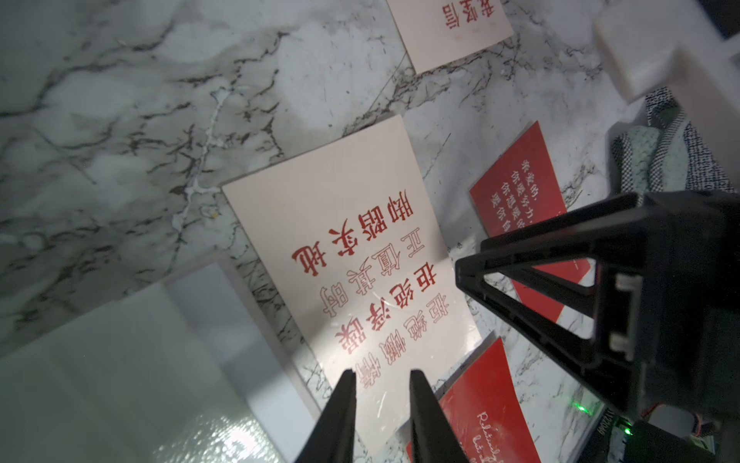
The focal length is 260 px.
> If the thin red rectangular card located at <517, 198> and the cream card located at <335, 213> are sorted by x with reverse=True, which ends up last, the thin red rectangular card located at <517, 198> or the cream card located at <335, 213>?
The cream card.
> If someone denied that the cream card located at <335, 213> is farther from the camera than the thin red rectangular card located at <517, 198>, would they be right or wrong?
Right.
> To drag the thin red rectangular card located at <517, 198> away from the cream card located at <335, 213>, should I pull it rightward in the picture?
Yes.
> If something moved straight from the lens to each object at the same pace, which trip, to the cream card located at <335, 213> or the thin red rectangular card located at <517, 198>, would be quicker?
The cream card.
